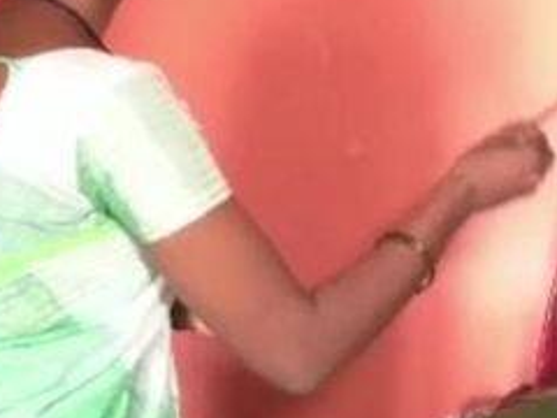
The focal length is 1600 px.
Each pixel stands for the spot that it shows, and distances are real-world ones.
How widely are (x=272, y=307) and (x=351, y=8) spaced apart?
3.22ft

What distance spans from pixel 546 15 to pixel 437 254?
30.1 inches

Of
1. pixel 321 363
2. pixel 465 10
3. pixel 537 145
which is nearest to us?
pixel 321 363

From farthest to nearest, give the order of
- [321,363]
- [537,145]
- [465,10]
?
1. [465,10]
2. [537,145]
3. [321,363]

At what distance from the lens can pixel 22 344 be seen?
138 cm

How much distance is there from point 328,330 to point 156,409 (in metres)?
0.17

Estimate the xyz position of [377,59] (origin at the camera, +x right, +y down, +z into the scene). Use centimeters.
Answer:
(14, -21, 227)

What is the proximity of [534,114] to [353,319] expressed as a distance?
886 millimetres

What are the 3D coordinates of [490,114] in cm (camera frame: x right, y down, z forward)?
(30, -13, 224)

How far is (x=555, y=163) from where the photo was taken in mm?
2215

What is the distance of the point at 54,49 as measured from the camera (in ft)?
4.41

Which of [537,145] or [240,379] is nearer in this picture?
[537,145]

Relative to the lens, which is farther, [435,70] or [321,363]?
[435,70]

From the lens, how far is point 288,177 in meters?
2.34

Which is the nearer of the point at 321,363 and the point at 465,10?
the point at 321,363

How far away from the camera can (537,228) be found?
88.3 inches

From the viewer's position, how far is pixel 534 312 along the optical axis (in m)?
2.27

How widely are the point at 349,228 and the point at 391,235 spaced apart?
840mm

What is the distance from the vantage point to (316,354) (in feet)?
4.55

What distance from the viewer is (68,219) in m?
1.36

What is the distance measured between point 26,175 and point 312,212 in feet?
3.41

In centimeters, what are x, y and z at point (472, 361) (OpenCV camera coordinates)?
(28, 22, 231)

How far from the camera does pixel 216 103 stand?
7.74 feet
